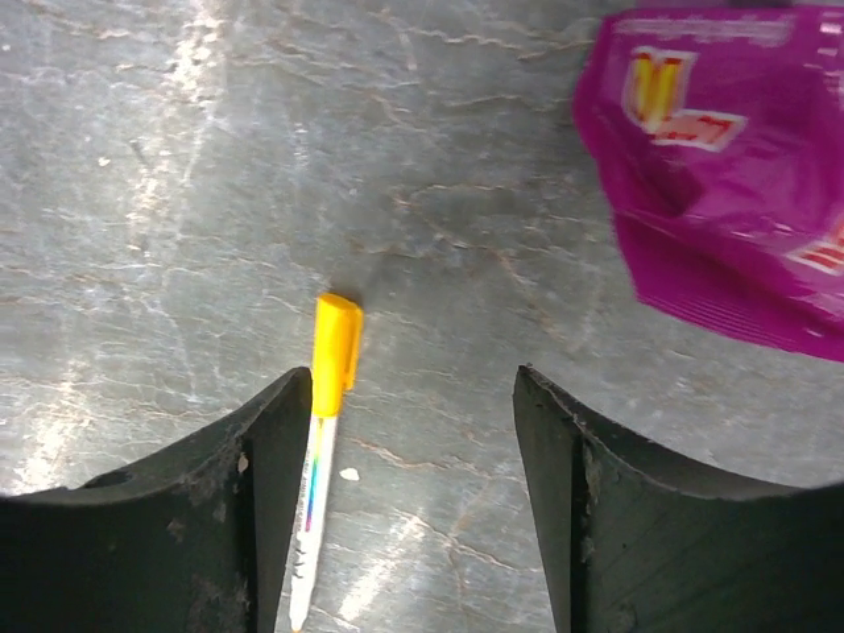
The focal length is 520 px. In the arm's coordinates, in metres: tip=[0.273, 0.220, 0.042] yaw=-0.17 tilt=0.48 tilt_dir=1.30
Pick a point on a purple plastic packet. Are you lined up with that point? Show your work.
Purple plastic packet: pixel (710, 108)
Spot straight below the gripper: (407, 334)
Gap right in the image ≈ 0.061 m
Gap up in the image ≈ 0.073 m
Image right, in the arm's axes = (cos(yaw), sin(yaw)) = (cos(-0.17), sin(-0.17)) = (0.986, -0.169)
Image up, in the arm's axes = (-sin(yaw), cos(yaw)) = (0.169, 0.986)
Move = gap right × image right + gap up × image up = 0.061 × (0.986, -0.169) + 0.073 × (0.169, 0.986) = (0.072, 0.062) m
Target = tip + move = (0.273, 0.220) + (0.072, 0.062) = (0.345, 0.282) m
Distance to move = √(0.072² + 0.062²) = 0.095 m
Lined up (within 0.02 m)? 0.095 ≥ 0.02, so no
